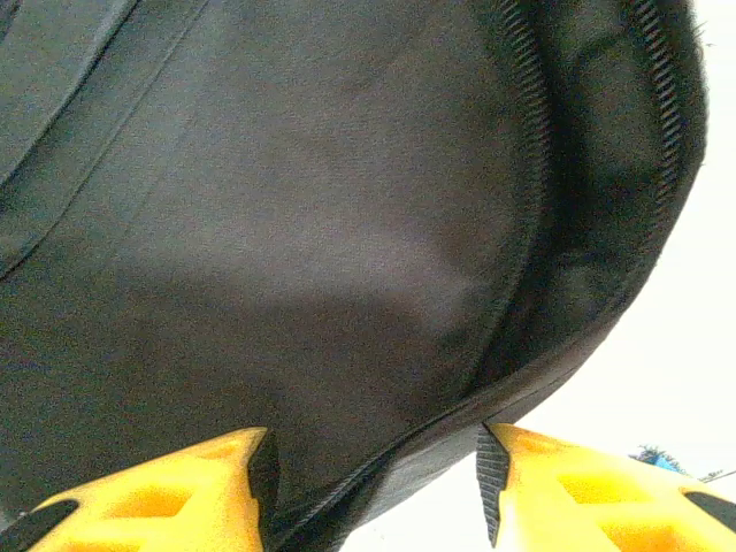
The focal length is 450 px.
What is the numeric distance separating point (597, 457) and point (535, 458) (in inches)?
0.41

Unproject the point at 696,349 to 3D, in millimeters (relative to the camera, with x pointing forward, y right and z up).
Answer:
(165, 121, -27)

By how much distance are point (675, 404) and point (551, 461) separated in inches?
5.26

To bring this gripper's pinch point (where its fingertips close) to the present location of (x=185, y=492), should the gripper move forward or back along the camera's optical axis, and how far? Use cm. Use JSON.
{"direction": "back", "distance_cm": 2.3}

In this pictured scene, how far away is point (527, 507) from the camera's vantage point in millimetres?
69

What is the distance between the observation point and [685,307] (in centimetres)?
16.5

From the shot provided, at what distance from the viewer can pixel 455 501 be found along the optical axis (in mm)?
226

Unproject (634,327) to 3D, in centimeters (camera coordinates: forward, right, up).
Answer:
(17.4, 10.3, -2.0)

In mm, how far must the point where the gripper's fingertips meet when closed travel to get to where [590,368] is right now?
127

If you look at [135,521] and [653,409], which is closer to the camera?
[135,521]

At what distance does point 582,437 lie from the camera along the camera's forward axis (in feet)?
0.624

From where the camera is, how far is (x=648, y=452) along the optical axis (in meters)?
0.178

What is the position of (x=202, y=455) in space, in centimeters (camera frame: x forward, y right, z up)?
(7.7, -2.9, -3.1)

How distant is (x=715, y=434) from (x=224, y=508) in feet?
0.600

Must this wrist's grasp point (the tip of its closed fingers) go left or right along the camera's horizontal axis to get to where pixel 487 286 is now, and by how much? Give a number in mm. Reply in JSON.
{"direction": "right", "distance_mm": 39}

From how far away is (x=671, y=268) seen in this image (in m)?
0.165

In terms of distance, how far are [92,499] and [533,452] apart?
6.8 centimetres

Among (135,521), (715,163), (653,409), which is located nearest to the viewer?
(135,521)

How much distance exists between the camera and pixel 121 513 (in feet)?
0.207

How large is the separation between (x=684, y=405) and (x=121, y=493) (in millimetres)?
189

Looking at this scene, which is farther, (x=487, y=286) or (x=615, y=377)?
(x=615, y=377)

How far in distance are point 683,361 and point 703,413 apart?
0.021 meters

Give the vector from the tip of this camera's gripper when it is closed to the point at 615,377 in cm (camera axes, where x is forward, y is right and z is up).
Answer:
(8.7, 9.8, -0.6)

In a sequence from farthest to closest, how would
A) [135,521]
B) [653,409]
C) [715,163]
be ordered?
[653,409] > [715,163] > [135,521]

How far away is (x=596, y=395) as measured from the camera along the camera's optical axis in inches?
7.29

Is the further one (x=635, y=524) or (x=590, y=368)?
(x=590, y=368)

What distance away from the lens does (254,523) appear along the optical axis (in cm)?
8.0
